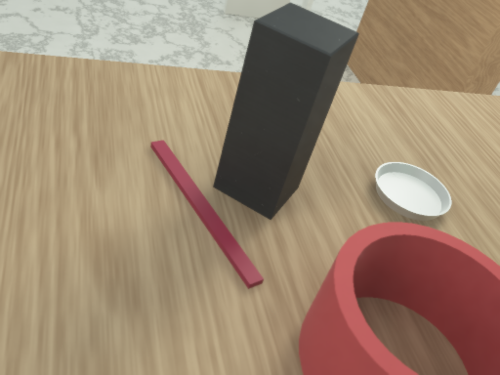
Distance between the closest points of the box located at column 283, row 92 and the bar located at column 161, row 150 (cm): 1.1
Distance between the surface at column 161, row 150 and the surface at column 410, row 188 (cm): 16.7
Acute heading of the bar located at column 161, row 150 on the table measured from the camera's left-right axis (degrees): 58
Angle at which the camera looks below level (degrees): 40
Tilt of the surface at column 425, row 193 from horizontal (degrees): 0
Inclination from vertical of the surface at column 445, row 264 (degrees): 0
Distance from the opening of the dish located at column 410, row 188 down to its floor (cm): 0.6
